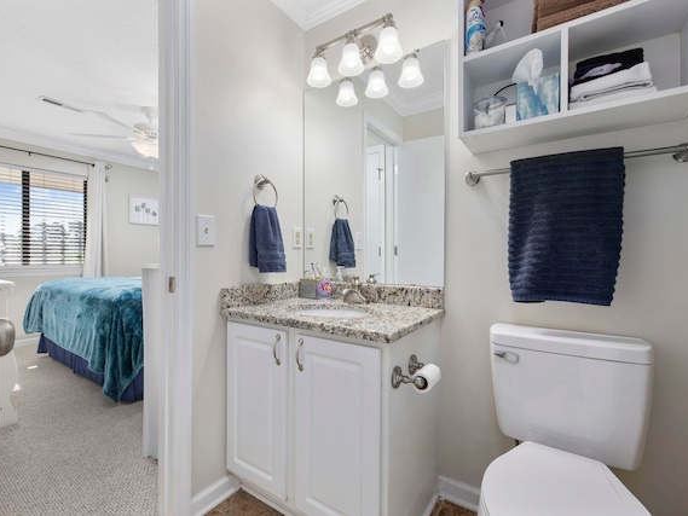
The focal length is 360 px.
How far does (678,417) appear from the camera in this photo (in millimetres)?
1233

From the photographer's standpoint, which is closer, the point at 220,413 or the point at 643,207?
the point at 643,207

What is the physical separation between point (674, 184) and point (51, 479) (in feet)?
9.41

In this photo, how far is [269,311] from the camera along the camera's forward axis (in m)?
1.54

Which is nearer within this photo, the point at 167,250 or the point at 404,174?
the point at 167,250

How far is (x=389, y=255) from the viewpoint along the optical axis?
1814mm

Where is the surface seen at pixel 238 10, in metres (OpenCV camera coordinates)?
(-0.49, -1.15, 1.67)

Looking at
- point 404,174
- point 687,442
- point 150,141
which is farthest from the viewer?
point 150,141

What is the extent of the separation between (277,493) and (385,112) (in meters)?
1.78

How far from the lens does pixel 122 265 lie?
4710 millimetres

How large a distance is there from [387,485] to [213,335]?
0.90 metres

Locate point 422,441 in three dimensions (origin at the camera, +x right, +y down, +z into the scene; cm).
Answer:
(31, 73, 146)

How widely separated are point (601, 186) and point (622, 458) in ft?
2.85

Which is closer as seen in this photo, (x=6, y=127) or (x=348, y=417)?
(x=348, y=417)

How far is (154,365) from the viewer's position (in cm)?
180

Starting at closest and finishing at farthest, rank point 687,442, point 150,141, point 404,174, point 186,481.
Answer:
1. point 687,442
2. point 186,481
3. point 404,174
4. point 150,141

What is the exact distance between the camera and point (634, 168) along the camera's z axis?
1269mm

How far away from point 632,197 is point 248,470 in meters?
1.80

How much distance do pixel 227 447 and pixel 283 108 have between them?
66.2 inches

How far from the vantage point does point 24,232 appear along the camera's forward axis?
3989 millimetres

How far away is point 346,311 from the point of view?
67.5 inches

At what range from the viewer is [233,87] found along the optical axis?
64.8 inches

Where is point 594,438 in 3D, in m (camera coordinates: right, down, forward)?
(0.81, 0.58, 1.19)
